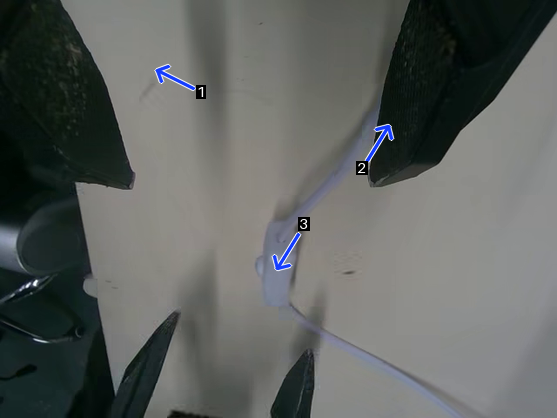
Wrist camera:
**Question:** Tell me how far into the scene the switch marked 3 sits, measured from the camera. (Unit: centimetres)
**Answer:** 17.8

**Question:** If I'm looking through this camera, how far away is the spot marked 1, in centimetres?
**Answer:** 16.0

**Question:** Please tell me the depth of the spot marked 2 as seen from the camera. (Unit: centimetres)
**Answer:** 8.5

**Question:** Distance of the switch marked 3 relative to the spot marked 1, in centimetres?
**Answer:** 11.3

